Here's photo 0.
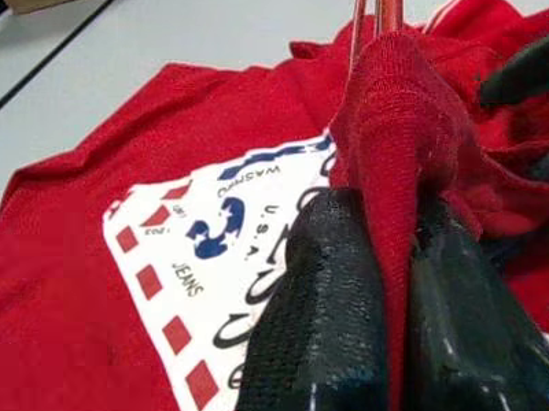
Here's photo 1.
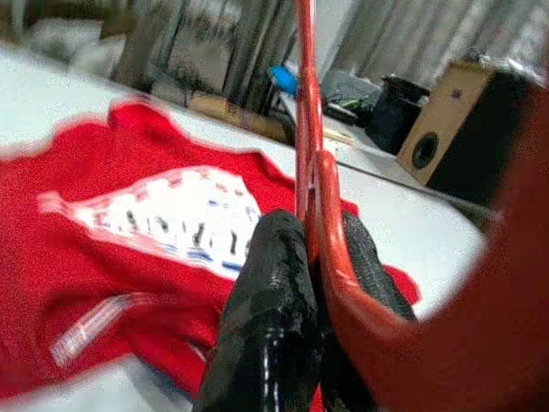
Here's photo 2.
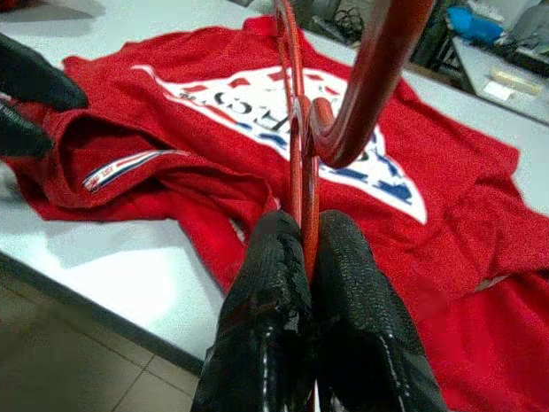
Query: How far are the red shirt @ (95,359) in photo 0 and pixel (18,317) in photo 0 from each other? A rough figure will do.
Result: Around 3 in.
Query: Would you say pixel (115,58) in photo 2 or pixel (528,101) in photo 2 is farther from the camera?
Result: Farther: pixel (528,101) in photo 2
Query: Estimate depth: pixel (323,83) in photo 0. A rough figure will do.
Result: Depth: 15 in.
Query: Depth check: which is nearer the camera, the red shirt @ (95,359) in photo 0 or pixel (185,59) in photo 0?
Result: The red shirt @ (95,359) in photo 0 is nearer the lens.
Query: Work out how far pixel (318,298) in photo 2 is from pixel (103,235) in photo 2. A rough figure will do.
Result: 7 in or so.
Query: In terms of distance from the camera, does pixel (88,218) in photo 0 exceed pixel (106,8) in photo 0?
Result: no
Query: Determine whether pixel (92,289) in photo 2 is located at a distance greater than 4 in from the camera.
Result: yes
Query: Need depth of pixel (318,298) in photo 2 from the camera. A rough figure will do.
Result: That's 3 in.
